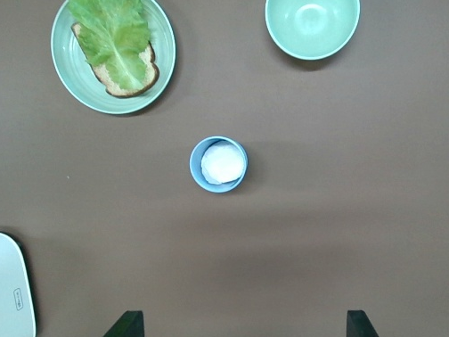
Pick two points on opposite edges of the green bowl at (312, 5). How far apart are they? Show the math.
Physical span ~ 13.6 cm
Opposite edges: (265, 15), (359, 15)
Apparent span = 359 - 265 = 94 px
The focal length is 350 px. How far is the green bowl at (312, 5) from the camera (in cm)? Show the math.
Depth = focal length * physical span / apparent span = 350 * 13.6 / 94 = 50.6 cm
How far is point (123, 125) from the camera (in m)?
0.581
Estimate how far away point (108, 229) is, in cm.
61.1
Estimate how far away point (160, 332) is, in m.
0.638
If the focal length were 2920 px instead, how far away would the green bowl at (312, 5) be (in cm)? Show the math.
Depth = focal length * physical span / apparent span = 2920 * 13.6 / 94 = 422.5 cm
